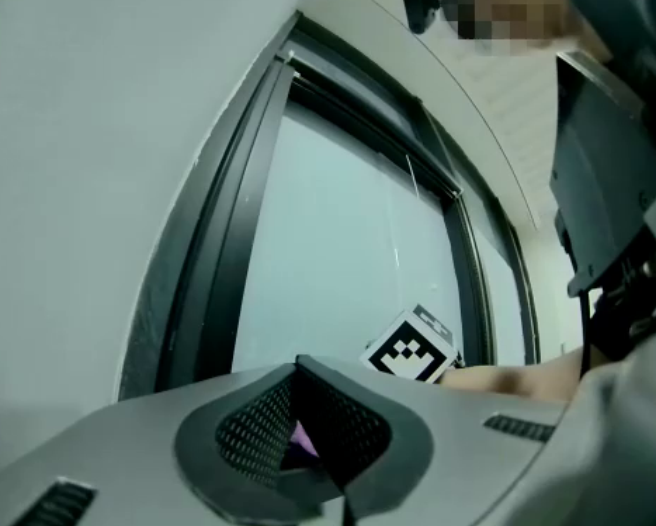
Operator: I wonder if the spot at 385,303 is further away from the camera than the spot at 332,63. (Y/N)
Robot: N
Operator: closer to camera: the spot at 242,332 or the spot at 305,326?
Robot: the spot at 242,332
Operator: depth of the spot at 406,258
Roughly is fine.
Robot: ~587 mm
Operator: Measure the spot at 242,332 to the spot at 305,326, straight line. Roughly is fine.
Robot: ~107 mm
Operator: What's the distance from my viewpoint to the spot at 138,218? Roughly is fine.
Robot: ~168 mm
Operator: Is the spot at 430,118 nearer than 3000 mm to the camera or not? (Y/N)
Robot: Y
